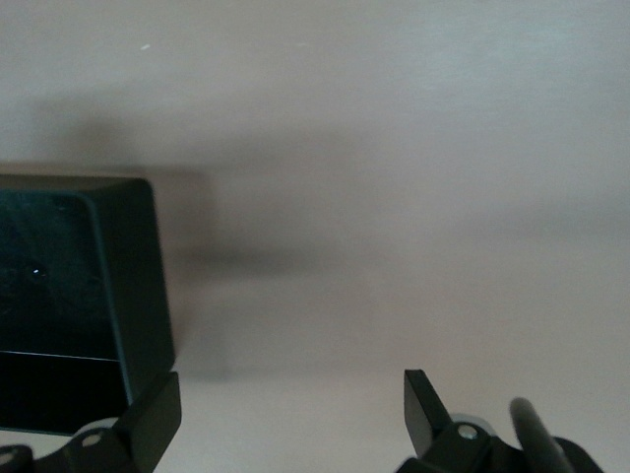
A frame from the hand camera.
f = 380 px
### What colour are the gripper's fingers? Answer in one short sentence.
The gripper's fingers are black.

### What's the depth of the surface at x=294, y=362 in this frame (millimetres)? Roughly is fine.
Around 429 mm.

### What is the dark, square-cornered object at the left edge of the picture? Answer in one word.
Box

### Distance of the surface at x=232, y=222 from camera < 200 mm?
no

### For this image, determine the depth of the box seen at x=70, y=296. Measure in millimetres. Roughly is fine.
The depth is 404 mm.

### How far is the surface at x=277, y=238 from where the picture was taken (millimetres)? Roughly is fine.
Somewhere near 381 mm.

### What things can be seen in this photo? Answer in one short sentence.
A dark box-like object and two black gripper fingers are seen over a plain pale surface.

